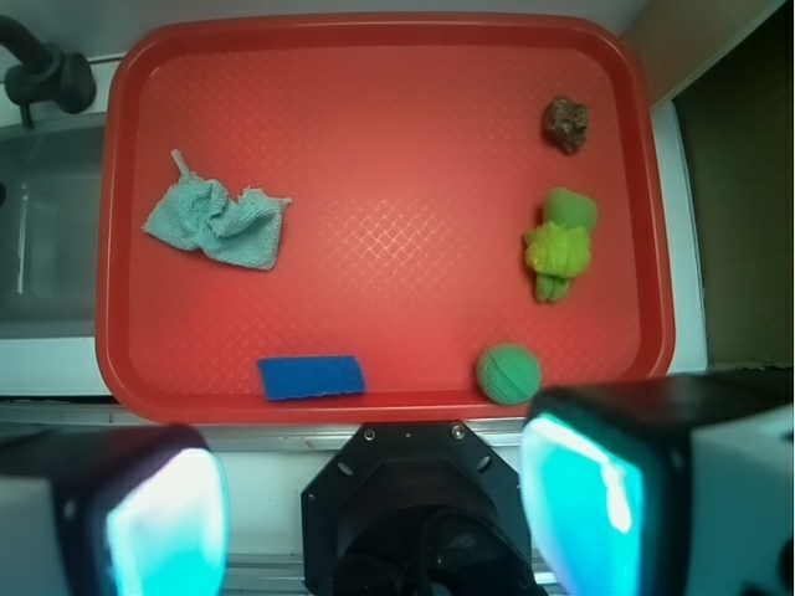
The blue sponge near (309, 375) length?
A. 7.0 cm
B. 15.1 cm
A
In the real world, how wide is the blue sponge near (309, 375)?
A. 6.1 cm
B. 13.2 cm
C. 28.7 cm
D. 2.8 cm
D
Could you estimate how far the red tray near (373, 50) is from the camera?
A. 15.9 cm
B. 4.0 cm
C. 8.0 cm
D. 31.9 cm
D
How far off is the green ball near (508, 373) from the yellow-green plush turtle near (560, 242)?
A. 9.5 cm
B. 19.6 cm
A
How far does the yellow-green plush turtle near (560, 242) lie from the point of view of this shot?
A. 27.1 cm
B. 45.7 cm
A
